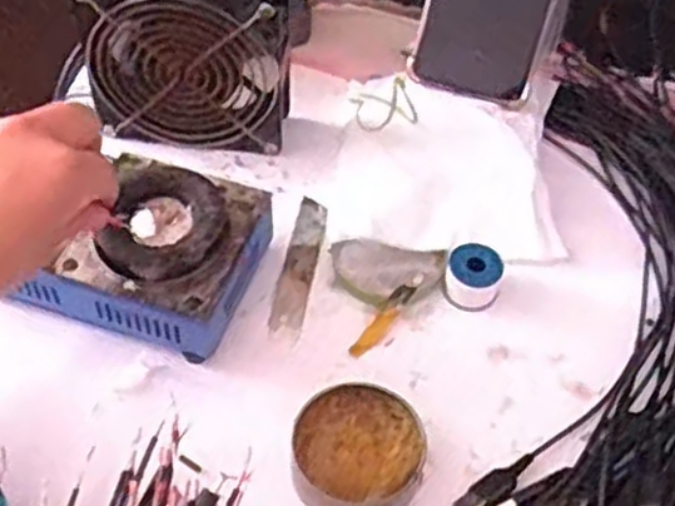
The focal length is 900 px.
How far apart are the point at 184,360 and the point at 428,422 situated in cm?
13.3

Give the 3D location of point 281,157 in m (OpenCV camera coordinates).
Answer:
(-0.036, -0.061, 0.576)

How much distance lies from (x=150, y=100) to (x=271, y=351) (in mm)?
178

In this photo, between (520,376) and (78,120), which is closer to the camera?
(78,120)

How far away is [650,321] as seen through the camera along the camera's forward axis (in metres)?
0.498

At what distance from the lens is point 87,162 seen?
0.387 m

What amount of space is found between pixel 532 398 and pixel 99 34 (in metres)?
0.316

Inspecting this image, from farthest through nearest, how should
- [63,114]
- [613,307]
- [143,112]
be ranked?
[143,112]
[613,307]
[63,114]

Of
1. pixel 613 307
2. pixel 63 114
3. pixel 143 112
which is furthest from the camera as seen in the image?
pixel 143 112

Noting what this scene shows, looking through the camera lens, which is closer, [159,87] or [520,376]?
[520,376]

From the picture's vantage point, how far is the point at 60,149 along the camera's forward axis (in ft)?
1.200

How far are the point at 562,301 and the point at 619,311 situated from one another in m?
0.031

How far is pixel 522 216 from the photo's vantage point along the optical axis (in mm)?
531

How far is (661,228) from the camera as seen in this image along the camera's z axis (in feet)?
1.756

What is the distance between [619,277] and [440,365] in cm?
12.1

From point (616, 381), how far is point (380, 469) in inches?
5.52

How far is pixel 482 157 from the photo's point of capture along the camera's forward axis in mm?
543

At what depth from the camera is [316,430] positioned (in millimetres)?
439

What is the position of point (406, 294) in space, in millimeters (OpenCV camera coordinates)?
(38, 23, 496)

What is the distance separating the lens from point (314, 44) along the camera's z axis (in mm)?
645

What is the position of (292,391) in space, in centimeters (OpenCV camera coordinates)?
(-2.4, 7.3, 47.5)

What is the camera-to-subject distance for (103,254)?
0.476 m
